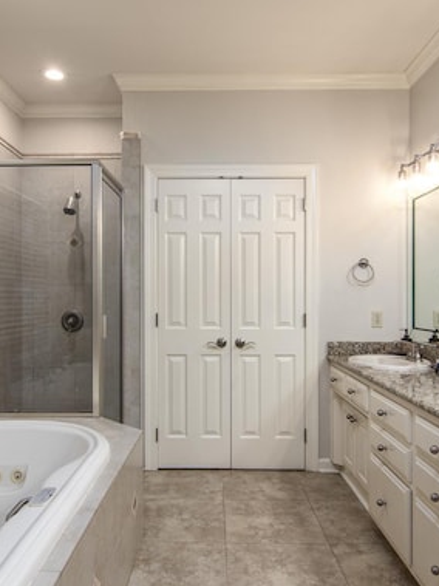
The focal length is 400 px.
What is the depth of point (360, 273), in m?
2.887
